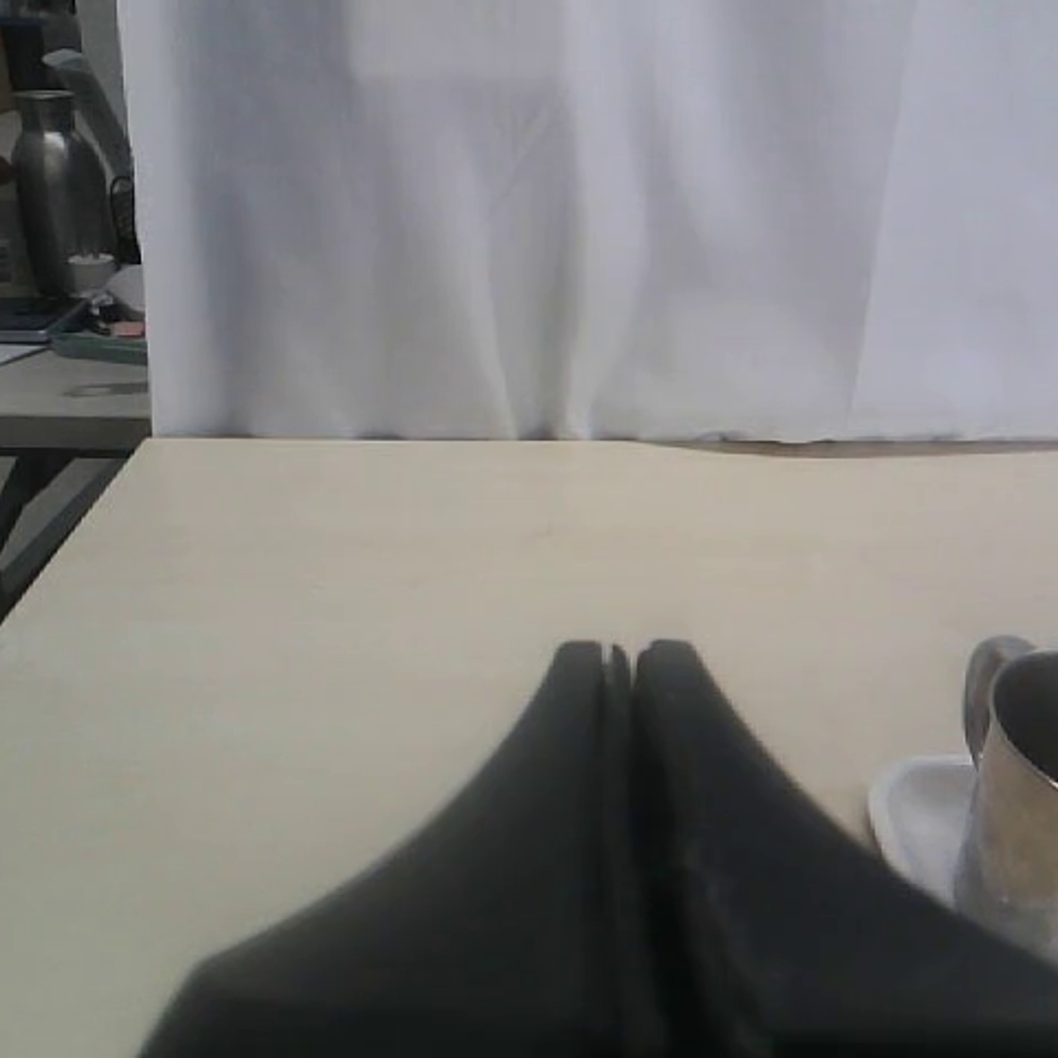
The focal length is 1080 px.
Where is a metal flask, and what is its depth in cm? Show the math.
Location: (58, 166)
Edges: (44, 90), (74, 255)
Span in the image = √((74 − 44)² + (255 − 90)²) = 168 px
Real span ≈ 14.5 cm
Depth = focal length × real span ÷ span in the image = 1080 × 14.5 ÷ 168 = 93.2 cm
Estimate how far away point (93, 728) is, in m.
0.438
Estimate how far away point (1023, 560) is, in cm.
58.6
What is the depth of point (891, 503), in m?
0.641
